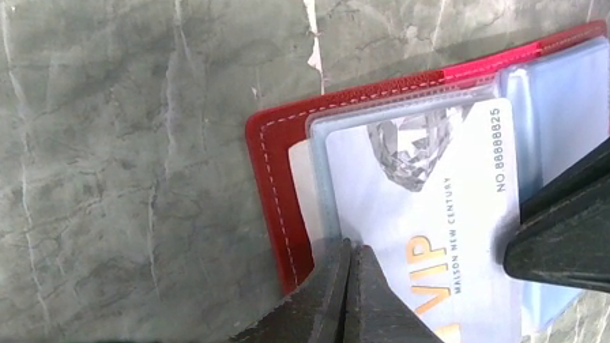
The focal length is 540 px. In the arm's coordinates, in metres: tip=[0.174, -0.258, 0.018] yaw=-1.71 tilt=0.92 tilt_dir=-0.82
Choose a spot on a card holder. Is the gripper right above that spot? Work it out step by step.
Card holder: at (266, 174)
Going straight down, the gripper lands at: (334, 248)
Offset right in the image: about -0.023 m
Offset up in the image: about 0.024 m
Image right, in the arm's axes = (cos(yaw), sin(yaw)) = (cos(-1.71), sin(-1.71)) = (-0.139, -0.990)
Image up, in the arm's axes = (-sin(yaw), cos(yaw)) = (0.990, -0.139)
Move = offset right * image right + offset up * image up = -0.023 * (-0.139, -0.990) + 0.024 * (0.990, -0.139) = (0.027, 0.019) m
Goal = tip + move = (0.174, -0.258) + (0.027, 0.019) = (0.201, -0.239) m
Length of the move = sqrt(0.027^2 + 0.019^2) = 0.033 m
Lined up (within 0.02 m)? 0.033 >= 0.02, so no
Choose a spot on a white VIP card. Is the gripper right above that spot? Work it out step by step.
White VIP card: at (439, 223)
Going straight down, the gripper lands at: (334, 248)
Offset right in the image: about 0.024 m
Offset up in the image: about 0.007 m
Image right, in the arm's axes = (cos(yaw), sin(yaw)) = (cos(-1.71), sin(-1.71)) = (-0.139, -0.990)
Image up, in the arm's axes = (-sin(yaw), cos(yaw)) = (0.990, -0.139)
Move = offset right * image right + offset up * image up = 0.024 * (-0.139, -0.990) + 0.007 * (0.990, -0.139) = (0.004, -0.025) m
Goal = tip + move = (0.174, -0.258) + (0.004, -0.025) = (0.178, -0.283) m
Length of the move = sqrt(0.004^2 + (-0.025)^2) = 0.025 m
Lined up (within 0.02 m)? 0.025 >= 0.02, so no
